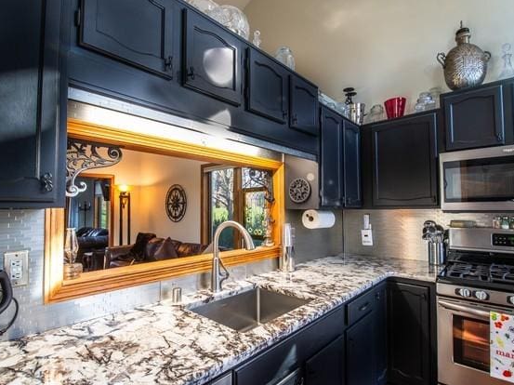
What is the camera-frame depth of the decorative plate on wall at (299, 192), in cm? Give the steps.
Edge pixels: (299, 177), (299, 204)
Physical span parallel to the image plane ~ 19.9 cm
Apparent span = 204 - 177 = 27 px
Focal length ~ 290 px
Distance from the camera = focal length * physical span / apparent span = 290 * 19.9 / 27 = 213.7 cm
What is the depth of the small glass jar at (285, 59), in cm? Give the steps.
Edge pixels: (276, 51), (295, 64)
Physical span parallel to the image plane ~ 16.5 cm
Apparent span = sqrt((295 - 276)**2 + (64 - 51)**2) = 23 px
Distance from the camera = focal length * physical span / apparent span = 290 * 16.5 / 23 = 208.0 cm
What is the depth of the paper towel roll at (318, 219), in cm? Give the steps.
Edge pixels: (301, 219), (335, 219)
Physical span parallel to the image plane ~ 27.3 cm
Apparent span = 335 - 301 = 34 px
Distance from the camera = focal length * physical span / apparent span = 290 * 27.3 / 34 = 232.9 cm
